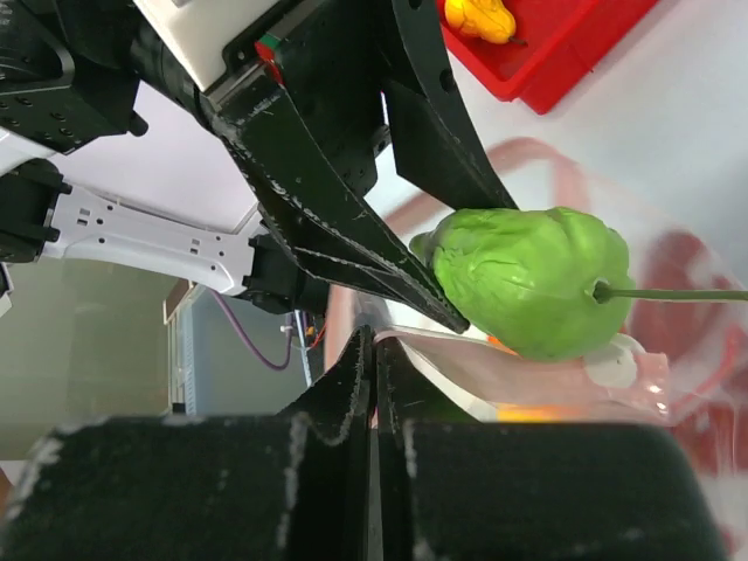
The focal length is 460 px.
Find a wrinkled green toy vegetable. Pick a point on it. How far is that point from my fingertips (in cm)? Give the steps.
Where the fingertips would meet: pixel (375, 336), depth ≈ 14.9 cm
Wrinkled green toy vegetable: pixel (532, 281), depth ≈ 14.3 cm
Ahead = object depth − fingertip depth = 14.3 − 14.9 = -0.6 cm
Right of the fingertips ≈ 4.9 cm
Down from the fingertips ≈ -1.8 cm
Straight-line distance = √(ahead² + right² + down²) = √((-0.6)² + 4.9² + (-1.8)²) = 5.3 cm
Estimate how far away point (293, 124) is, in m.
0.145
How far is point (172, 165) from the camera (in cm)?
76.8
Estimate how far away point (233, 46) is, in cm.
13.9
